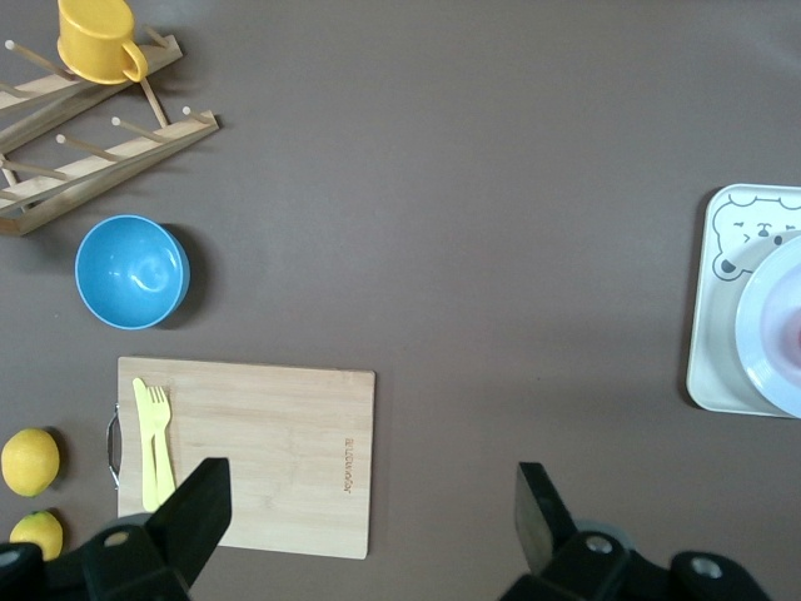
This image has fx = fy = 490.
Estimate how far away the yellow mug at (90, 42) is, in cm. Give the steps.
Real size ≈ 7.6 cm
Endpoints: (58, 42), (134, 42)
Size in pixels = 134 − 58 = 76 px
Depth = focal length × real size ÷ size in pixels = 490 × 7.6 ÷ 76 = 49.0 cm
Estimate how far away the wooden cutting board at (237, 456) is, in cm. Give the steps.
Real size ≈ 32.4 cm
Endpoints: (122, 450), (371, 465)
Size in pixels = √((371 − 122)² + (465 − 450)²) = 249 px
Depth = focal length × real size ÷ size in pixels = 490 × 32.4 ÷ 249 = 63.8 cm
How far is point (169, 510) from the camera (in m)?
0.119
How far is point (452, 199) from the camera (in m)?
0.587
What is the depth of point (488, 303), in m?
0.591
